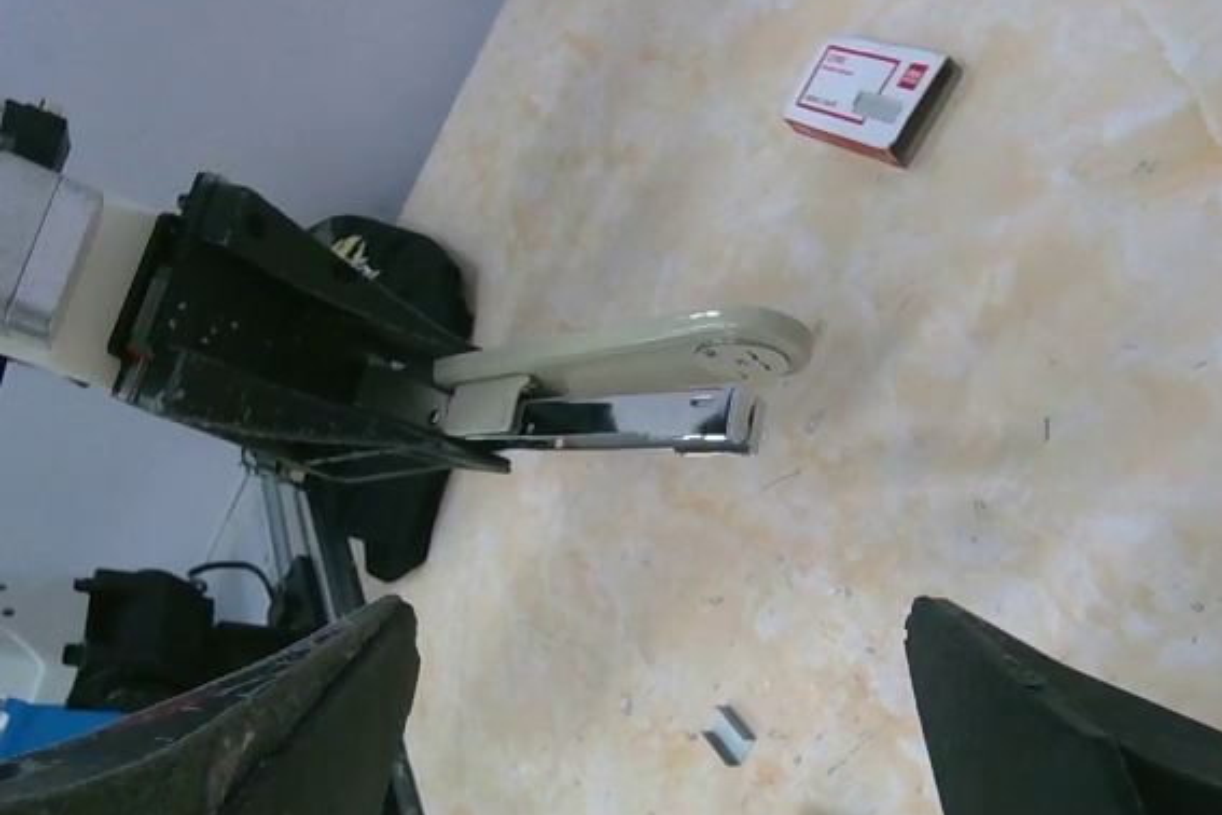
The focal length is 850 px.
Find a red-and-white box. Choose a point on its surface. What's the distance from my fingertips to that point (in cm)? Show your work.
Where the fingertips would meet: at (668, 613), depth: about 14.9 cm
Red-and-white box: at (869, 98), depth: about 32.1 cm
Ahead = object depth - fingertip depth = 32.1 - 14.9 = 17.2 cm
Right of the fingertips: about 7.3 cm
Down from the fingertips: about -17.3 cm
Total distance = sqrt(ahead^2 + right^2 + down^2) = sqrt(17.2^2 + 7.3^2 + (-17.3)^2) = 25.5 cm
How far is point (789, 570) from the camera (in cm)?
31.5
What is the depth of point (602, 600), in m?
0.39
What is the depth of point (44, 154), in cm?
21.2
